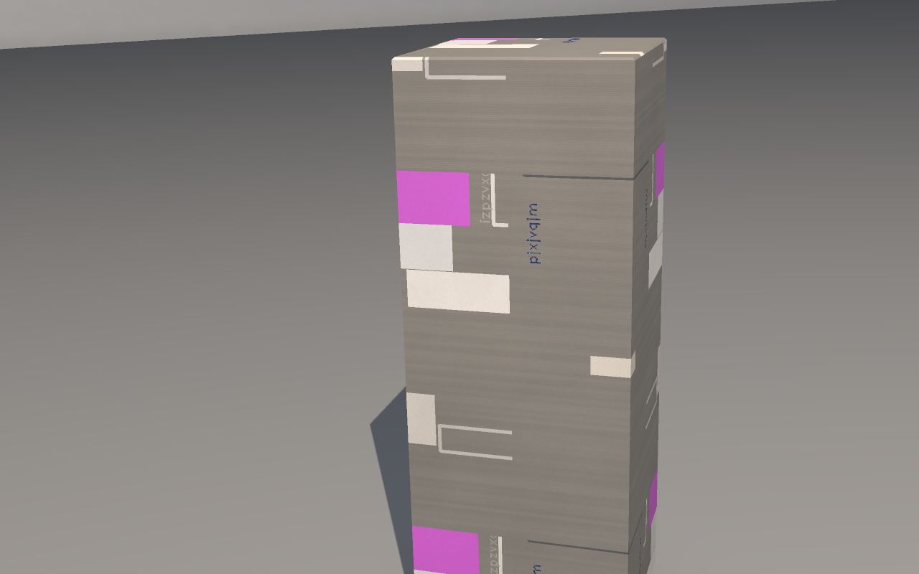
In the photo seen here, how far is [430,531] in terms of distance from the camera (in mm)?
419

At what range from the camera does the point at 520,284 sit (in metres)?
0.382

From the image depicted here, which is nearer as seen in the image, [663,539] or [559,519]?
[559,519]

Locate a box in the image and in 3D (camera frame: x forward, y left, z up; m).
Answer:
(532, 300), at (0.383, -0.024, -0.005)

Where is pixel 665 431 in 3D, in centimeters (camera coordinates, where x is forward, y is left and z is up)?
(59.7, -10.4, -7.3)

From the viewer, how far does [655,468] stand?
1.490 feet

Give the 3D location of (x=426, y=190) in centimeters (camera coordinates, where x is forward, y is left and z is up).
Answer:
(38.3, 1.1, 3.1)

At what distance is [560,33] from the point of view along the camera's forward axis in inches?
117.48

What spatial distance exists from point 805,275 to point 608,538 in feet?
1.672

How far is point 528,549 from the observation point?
0.409 m

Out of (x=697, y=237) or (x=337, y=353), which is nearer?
(x=337, y=353)

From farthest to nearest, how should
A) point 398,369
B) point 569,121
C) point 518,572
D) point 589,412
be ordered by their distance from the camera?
point 398,369 → point 518,572 → point 589,412 → point 569,121

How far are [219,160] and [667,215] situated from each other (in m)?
0.576

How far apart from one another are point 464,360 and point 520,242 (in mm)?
46

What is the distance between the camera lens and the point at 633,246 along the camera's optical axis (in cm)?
36.9

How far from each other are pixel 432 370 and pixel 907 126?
1.231 m

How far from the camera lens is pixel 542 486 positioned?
0.400 m

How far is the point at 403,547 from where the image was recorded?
491 millimetres
